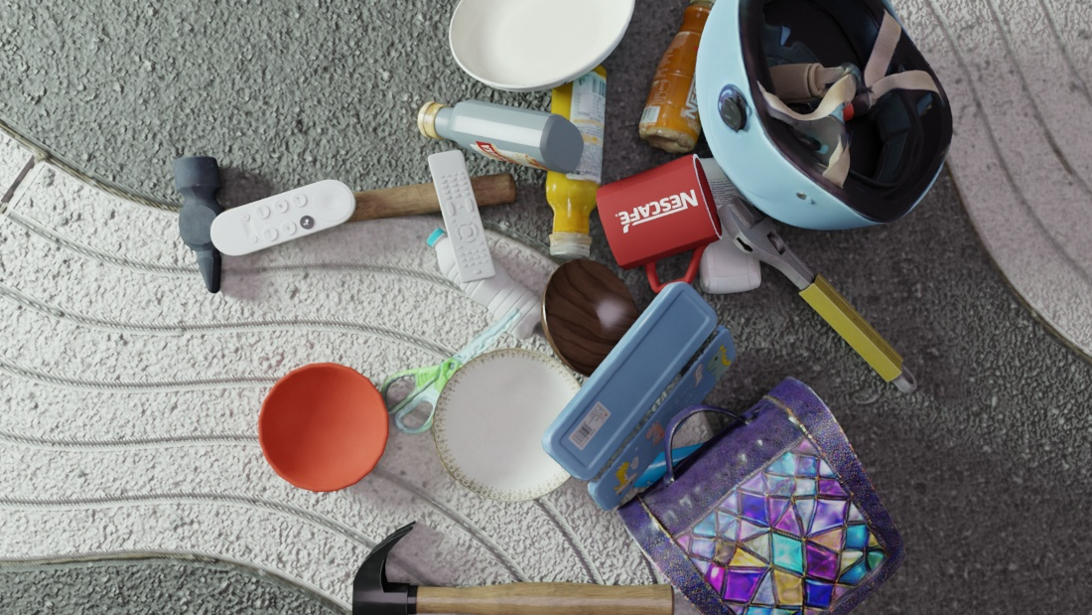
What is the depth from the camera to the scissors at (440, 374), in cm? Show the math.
Edges: (381, 393), (521, 314)
Real size across the view ≈ 15.4 cm
Apparent size = √((521 - 381)² + (393 - 314)²) = 161 px
Focal length ≈ 910 px
Distance = focal length × real size / apparent size = 910 × 15.4 / 161 = 87.0 cm
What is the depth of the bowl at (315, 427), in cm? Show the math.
Edges: (257, 427), (389, 427)
Real size across the view ≈ 12.6 cm
Apparent size = 389 - 257 = 132 px
Distance = focal length × real size / apparent size = 910 × 12.6 / 132 = 86.9 cm
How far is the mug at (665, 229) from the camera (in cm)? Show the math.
Edges: (649, 169), (690, 283)
Real size across the view ≈ 11.5 cm
Apparent size = √((690 - 649)² + (283 - 169)²) = 121 px
Distance = focal length × real size / apparent size = 910 × 11.5 / 121 = 86.5 cm
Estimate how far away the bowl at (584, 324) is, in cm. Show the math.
Edges: (615, 273), (551, 349)
Real size across the view ≈ 9.5 cm
Apparent size = √((615 - 551)² + (349 - 273)²) = 99 px
Distance = focal length × real size / apparent size = 910 × 9.5 / 99 = 87.3 cm
